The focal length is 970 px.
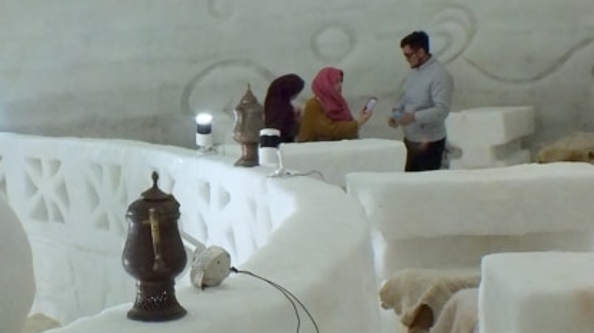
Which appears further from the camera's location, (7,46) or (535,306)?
(7,46)

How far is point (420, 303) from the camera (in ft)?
12.3

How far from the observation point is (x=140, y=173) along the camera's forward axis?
5715 millimetres

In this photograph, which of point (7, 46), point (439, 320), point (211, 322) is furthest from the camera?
point (7, 46)

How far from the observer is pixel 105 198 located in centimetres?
615

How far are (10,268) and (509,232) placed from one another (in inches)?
138

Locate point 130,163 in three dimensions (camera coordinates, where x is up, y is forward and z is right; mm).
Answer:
(17, 5802, -1013)

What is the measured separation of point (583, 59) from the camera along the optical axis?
8.81 m

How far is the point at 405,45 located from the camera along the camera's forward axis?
238 inches

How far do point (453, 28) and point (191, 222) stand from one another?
455 centimetres

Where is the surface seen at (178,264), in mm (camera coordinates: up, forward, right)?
(-201, 1965, -244)

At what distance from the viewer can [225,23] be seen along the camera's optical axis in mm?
8907

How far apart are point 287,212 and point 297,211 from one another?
1.02 feet

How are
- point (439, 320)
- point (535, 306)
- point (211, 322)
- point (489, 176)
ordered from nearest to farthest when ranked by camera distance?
point (211, 322) < point (535, 306) < point (439, 320) < point (489, 176)

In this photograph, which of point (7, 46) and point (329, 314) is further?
point (7, 46)

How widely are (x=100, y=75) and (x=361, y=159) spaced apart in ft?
12.6

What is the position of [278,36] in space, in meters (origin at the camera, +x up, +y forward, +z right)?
(1.20, 8.96, -0.18)

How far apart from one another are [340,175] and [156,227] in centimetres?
375

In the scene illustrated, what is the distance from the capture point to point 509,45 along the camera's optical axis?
29.1 ft

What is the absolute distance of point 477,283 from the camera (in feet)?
12.6

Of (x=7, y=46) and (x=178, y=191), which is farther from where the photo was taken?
(x=7, y=46)

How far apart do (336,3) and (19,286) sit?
309 inches

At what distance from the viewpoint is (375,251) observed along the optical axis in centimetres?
455
